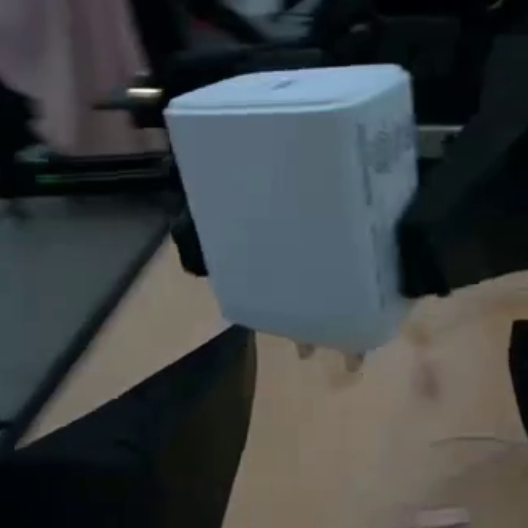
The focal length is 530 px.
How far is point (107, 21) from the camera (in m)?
1.992
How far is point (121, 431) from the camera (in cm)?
6.2
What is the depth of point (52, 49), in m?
2.059
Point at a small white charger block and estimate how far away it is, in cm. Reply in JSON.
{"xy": [294, 139], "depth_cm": 7.5}
